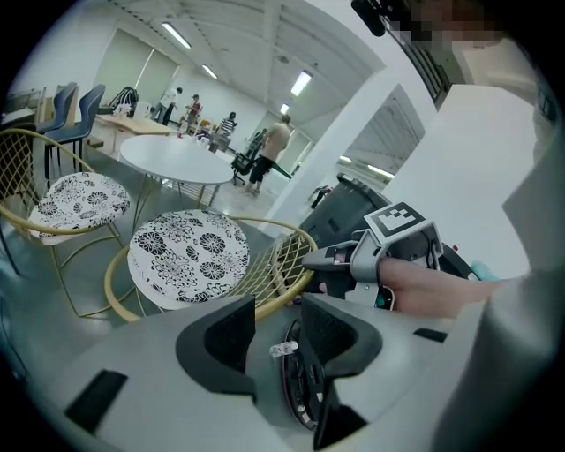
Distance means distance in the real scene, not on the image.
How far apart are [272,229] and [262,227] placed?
12.8cm

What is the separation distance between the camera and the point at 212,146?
1.150 meters

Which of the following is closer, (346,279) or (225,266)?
(346,279)

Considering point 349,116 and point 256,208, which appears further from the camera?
point 256,208

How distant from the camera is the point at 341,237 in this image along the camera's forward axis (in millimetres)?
805

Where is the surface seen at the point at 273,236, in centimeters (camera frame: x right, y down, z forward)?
(-10.7, 11.7, 165.4)

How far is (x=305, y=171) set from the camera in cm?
124.5

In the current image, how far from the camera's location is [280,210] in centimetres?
146.0

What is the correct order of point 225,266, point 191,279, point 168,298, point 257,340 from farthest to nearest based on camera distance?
point 257,340, point 225,266, point 191,279, point 168,298

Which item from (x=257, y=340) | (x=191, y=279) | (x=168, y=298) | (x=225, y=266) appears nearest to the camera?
(x=168, y=298)

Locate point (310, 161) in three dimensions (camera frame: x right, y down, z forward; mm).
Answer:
(285, -658, 1236)

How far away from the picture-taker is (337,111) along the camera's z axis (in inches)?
95.63

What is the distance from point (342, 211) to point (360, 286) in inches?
30.89

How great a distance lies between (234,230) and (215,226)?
0.081 m

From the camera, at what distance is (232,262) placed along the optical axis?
1.503 ft

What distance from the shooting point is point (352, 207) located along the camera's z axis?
2.570ft

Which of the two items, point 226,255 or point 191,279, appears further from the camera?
point 226,255

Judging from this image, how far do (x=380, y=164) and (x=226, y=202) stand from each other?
4192 millimetres

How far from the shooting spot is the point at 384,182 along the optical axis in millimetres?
3440

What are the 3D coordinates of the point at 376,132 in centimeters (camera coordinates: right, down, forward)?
(207.6, -206.6, 219.3)

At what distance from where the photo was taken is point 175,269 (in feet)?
1.002

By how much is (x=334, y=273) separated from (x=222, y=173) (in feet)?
1.844

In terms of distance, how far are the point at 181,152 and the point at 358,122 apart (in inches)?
57.53
